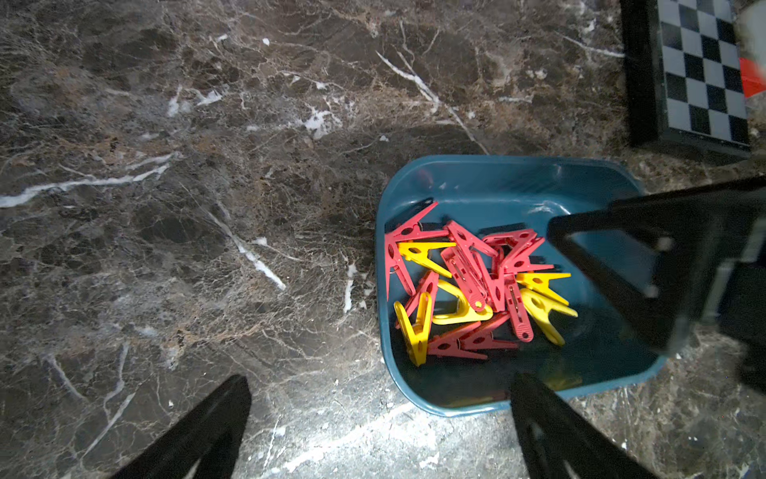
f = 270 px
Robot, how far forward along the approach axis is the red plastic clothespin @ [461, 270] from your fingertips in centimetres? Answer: 13.9 centimeters.
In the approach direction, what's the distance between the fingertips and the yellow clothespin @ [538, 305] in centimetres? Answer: 13.5 centimeters.
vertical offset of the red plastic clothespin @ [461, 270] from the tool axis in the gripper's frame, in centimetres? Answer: Down by 5.0 centimeters.
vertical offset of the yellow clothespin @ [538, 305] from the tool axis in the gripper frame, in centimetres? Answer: Down by 8.4 centimeters.
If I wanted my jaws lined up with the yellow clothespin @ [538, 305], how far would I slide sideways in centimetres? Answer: Right by 15.4 centimeters.
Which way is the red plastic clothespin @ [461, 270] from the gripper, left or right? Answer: Right.
